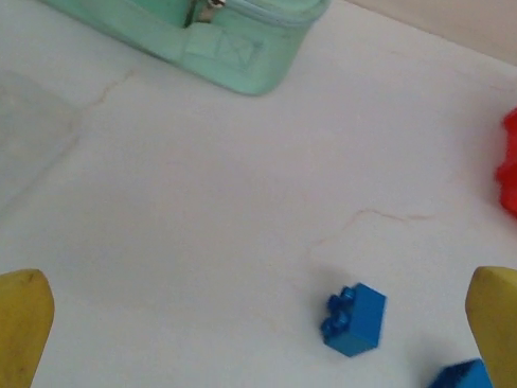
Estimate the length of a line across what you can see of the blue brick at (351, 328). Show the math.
Real size ≈ 4.3 cm
Endpoints: (344, 354), (364, 284)
Apparent size = √((364 - 344)² + (354 - 284)²) = 73 px
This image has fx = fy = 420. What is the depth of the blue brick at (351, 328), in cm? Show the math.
Depth = focal length × real size / apparent size = 420 × 4.3 / 73 = 24.7 cm
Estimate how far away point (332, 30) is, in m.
0.46
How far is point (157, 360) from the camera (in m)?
0.22
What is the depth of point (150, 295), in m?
0.24
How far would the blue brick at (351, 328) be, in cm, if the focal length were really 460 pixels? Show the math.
Depth = focal length × real size / apparent size = 460 × 4.3 / 73 = 27.1 cm
